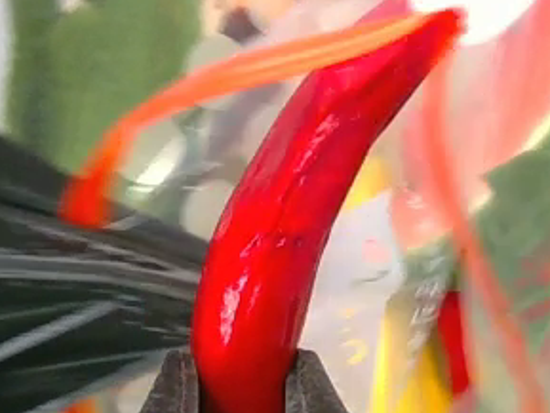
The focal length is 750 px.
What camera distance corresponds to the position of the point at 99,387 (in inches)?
6.36

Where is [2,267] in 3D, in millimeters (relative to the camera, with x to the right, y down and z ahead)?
(-49, 11, 133)

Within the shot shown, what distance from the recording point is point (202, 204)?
12.47 inches

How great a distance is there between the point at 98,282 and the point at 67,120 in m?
0.152

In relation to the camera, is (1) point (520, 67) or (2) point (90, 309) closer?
(2) point (90, 309)

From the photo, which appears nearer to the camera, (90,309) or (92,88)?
(90,309)

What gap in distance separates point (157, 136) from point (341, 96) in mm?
183

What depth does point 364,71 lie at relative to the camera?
0.124 metres

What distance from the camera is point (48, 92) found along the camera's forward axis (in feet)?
0.913

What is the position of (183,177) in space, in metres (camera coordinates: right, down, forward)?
(-0.038, -0.011, 0.310)

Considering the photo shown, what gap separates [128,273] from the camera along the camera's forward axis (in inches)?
5.72

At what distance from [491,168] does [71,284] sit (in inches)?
6.74

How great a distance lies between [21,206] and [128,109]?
0.157 metres

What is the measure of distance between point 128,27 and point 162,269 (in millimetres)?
164

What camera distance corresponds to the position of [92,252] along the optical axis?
0.464ft

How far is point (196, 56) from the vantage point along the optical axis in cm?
30.3

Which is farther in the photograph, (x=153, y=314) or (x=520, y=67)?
(x=520, y=67)

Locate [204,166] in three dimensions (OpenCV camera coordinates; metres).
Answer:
(-0.029, -0.016, 0.313)

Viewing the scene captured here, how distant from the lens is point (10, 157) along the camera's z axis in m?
0.144

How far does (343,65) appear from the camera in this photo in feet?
0.411
